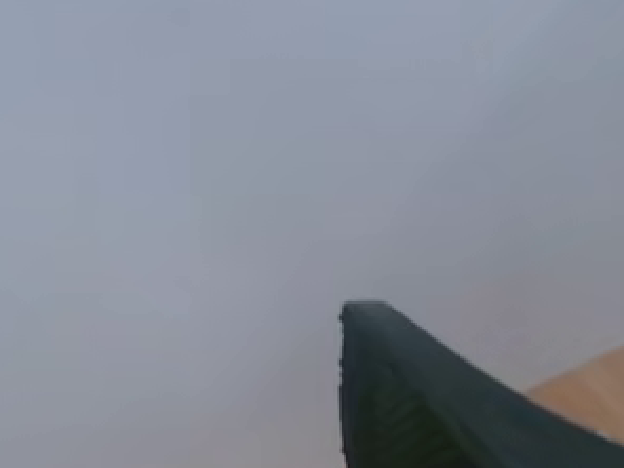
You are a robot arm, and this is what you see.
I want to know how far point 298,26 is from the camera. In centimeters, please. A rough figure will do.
41 cm
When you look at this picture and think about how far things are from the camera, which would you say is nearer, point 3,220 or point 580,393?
point 3,220
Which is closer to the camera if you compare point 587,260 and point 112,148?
point 112,148
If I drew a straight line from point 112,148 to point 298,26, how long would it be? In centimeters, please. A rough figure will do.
11 cm
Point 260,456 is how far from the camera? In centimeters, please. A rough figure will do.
61 cm
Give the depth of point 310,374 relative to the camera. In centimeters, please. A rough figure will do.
58 cm
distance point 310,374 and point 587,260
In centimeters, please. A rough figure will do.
22 cm
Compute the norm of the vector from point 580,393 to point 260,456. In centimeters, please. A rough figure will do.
26 cm
